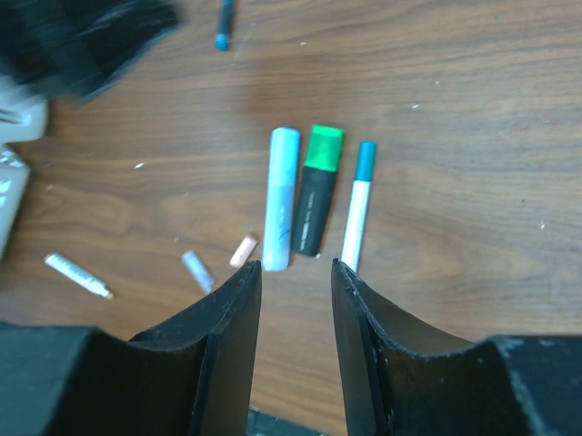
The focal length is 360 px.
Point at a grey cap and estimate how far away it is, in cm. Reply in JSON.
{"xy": [196, 269], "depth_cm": 34.9}
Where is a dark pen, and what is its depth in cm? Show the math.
Pixel: (313, 217)
Opposite edges: (304, 254), (329, 126)
Span in pixels = √((329 - 304)² + (254 - 126)²) = 130 px
Physical span ≈ 10.4 cm
Depth = focal length · physical span / span in pixels = 360 · 10.4 / 130 = 28.8 cm
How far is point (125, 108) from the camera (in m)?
0.372
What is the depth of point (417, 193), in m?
0.268
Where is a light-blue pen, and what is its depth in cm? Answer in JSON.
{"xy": [281, 210], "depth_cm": 29.4}
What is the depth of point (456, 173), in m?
0.256
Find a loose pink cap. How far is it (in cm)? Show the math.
Pixel: (243, 250)
Opposite edges: (233, 266), (254, 235)
Span in pixels = √((254 - 233)² + (266 - 235)²) = 37 px
Physical span ≈ 3.5 cm
Depth = focal length · physical span / span in pixels = 360 · 3.5 / 37 = 34.1 cm
